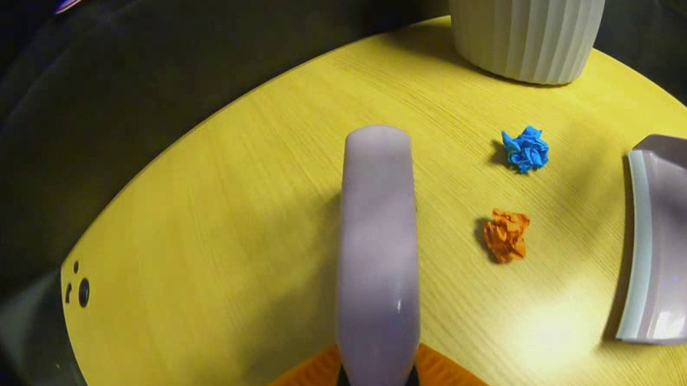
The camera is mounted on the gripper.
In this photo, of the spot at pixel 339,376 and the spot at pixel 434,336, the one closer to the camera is the spot at pixel 339,376.
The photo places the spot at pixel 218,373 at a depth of seventeen centimetres.
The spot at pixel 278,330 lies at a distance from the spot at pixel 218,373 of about eight centimetres.
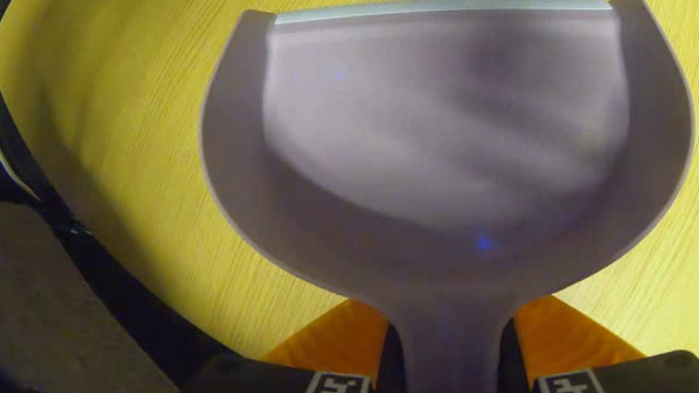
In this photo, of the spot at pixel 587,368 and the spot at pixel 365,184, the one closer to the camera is the spot at pixel 587,368.
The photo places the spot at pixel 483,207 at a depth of sixteen centimetres.
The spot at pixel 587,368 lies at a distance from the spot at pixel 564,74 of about fifteen centimetres.
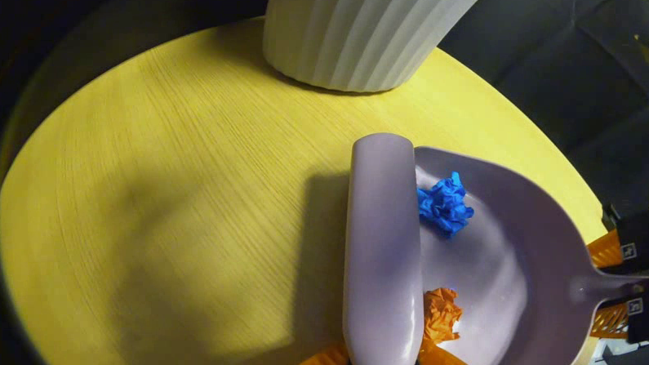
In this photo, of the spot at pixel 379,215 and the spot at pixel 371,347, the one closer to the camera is the spot at pixel 371,347.
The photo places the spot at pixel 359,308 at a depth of nine centimetres.
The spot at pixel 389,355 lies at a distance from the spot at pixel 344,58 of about twenty-four centimetres.
